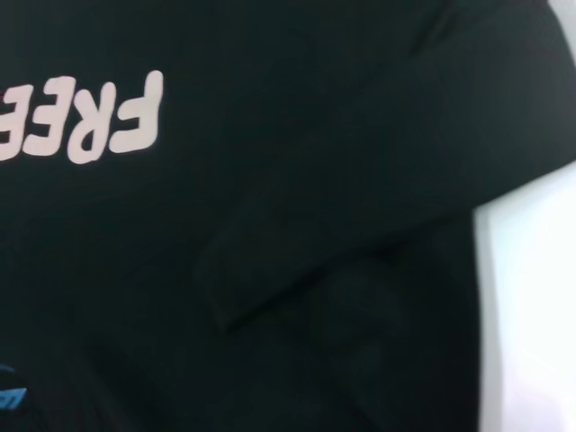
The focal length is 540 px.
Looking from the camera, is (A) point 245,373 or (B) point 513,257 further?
(A) point 245,373

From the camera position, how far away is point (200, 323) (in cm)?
26.1

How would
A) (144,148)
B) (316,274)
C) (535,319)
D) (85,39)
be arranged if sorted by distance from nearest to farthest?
(535,319), (316,274), (144,148), (85,39)

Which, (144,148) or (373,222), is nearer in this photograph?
(373,222)

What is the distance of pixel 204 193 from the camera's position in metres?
0.276

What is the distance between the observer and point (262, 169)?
10.29 inches

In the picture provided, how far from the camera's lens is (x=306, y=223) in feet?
0.790

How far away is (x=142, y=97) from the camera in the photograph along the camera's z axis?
0.316 metres

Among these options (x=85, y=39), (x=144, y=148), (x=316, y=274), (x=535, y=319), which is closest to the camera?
(x=535, y=319)

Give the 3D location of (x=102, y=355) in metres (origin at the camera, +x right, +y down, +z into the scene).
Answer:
(-0.098, 0.071, 0.282)

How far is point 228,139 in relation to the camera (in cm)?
27.7

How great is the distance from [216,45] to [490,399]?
219mm

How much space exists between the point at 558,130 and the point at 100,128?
24.6 cm

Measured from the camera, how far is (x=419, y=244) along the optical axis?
21.9 centimetres

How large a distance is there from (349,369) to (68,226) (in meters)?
0.186

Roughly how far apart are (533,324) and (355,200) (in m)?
0.083

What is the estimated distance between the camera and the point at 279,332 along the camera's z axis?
245 millimetres

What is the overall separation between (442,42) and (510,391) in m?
0.143

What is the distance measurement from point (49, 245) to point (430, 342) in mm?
225

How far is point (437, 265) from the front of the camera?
22.1 cm

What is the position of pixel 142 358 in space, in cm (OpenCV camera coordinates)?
(-7.5, 7.0, 27.1)

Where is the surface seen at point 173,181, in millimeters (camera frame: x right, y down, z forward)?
(-63, -19, 288)

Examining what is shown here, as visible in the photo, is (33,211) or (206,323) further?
(33,211)
